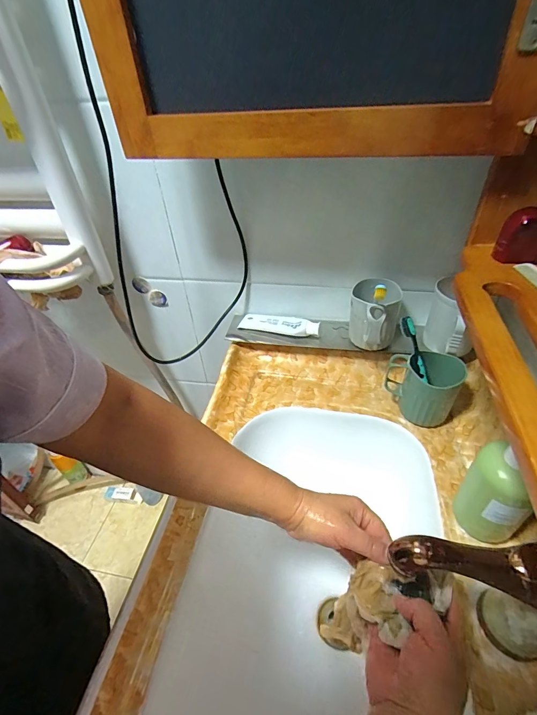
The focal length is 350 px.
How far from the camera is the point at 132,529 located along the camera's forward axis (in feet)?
4.257

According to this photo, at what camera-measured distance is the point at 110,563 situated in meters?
1.198

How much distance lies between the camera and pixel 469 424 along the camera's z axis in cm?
56.8

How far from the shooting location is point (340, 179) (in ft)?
1.598

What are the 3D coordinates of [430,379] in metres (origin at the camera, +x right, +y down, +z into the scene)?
(0.259, 0.036, 0.555)

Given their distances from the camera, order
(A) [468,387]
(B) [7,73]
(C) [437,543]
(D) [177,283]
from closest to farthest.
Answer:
(C) [437,543] < (B) [7,73] < (A) [468,387] < (D) [177,283]

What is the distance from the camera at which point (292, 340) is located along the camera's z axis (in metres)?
0.711

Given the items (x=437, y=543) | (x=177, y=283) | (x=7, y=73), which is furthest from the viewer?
(x=177, y=283)

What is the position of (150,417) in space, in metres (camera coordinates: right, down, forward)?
(-0.118, 0.060, 0.348)

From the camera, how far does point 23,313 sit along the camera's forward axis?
0.777 feet

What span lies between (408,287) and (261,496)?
19.05 inches

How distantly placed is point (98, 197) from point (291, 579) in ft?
2.432

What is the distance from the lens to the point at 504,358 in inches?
11.77

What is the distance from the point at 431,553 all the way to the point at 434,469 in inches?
10.56

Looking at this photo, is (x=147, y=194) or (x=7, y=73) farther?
(x=147, y=194)

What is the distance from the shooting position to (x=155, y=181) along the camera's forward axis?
60.4 cm

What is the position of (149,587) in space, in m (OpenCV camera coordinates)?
(-0.140, 0.271, 0.407)

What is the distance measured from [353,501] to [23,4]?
29.72 inches

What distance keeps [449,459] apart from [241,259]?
0.503 m

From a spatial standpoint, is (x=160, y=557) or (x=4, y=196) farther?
(x=4, y=196)

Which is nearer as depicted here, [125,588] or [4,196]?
[4,196]

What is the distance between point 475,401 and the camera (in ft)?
1.921

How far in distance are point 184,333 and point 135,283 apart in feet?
0.499
